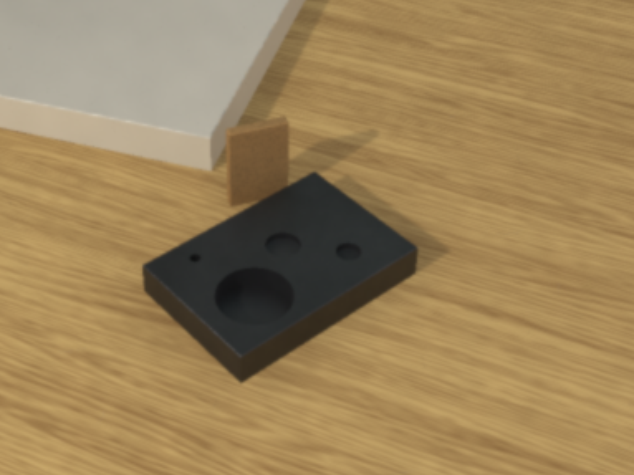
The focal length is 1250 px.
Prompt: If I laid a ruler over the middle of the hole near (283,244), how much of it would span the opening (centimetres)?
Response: 2 cm.

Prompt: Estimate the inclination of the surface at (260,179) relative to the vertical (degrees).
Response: 0°.

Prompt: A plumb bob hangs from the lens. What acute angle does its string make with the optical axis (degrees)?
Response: 47°.

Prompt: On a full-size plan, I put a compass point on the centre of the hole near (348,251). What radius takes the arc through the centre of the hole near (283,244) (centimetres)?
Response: 4 cm.

